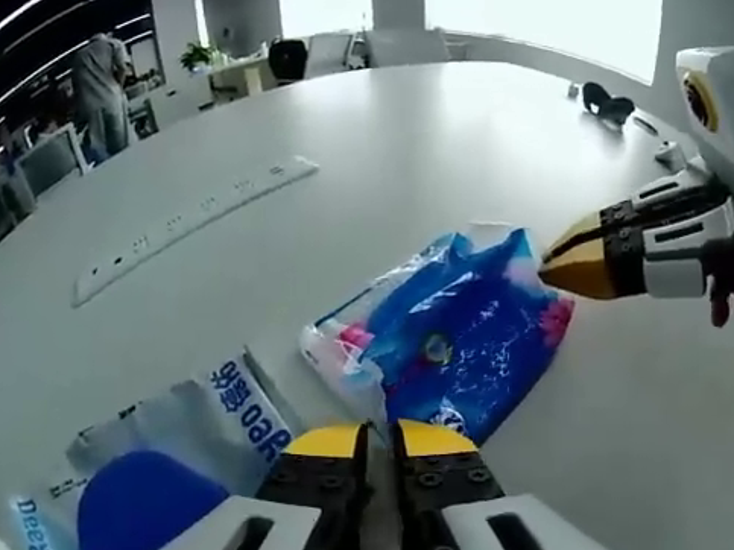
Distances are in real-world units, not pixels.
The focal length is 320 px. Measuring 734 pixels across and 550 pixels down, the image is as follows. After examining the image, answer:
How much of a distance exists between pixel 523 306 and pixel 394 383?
0.288ft

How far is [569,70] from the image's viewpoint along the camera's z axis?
139.4cm

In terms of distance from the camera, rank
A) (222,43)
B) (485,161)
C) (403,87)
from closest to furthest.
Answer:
(485,161) → (403,87) → (222,43)

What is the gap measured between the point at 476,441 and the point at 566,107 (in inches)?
33.10

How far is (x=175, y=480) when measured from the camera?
0.352ft

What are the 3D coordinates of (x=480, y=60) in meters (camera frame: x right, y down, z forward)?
(0.793, -1.524, 1.795)

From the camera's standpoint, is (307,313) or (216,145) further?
(216,145)

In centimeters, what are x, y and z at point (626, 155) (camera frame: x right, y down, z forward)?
(46.5, -22.1, 40.8)

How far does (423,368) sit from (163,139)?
720mm

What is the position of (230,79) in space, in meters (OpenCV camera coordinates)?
(-1.850, -2.664, 3.493)

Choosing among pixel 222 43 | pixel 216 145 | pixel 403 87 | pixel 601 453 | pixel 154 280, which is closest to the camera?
pixel 601 453

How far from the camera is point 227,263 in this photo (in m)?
0.233

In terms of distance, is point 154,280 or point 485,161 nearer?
point 154,280

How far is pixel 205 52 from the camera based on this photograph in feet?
7.603

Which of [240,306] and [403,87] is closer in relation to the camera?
[240,306]

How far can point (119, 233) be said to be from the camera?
28.9cm

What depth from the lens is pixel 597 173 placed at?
0.334 meters

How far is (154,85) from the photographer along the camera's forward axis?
349.2 centimetres

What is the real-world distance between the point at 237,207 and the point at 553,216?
301mm

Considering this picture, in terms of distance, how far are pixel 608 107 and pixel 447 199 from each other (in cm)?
69.7

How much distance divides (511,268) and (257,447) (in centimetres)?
16.4

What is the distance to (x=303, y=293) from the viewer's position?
8.09 inches

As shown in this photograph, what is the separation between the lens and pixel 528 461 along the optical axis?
120 millimetres
